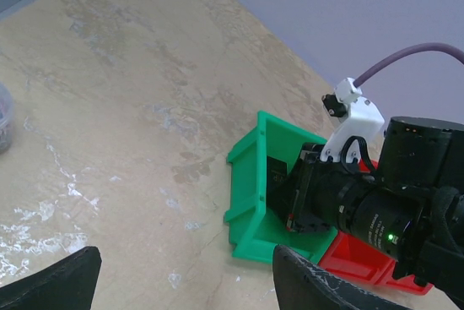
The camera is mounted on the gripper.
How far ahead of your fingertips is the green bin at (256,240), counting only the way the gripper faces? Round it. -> 6 in
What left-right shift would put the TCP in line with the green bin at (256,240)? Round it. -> right 3 in
